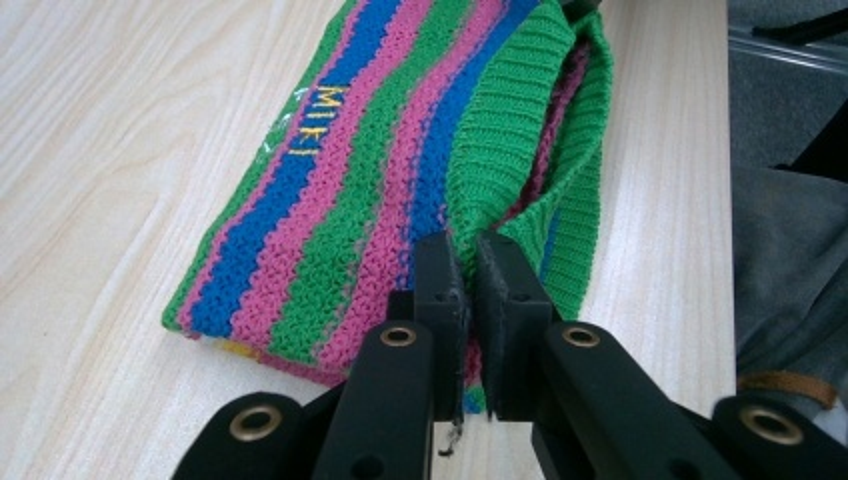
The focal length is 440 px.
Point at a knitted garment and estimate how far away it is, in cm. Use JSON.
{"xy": [435, 137], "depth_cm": 11.9}
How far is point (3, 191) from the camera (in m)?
0.177
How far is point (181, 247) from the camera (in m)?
0.168
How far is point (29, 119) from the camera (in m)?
0.192
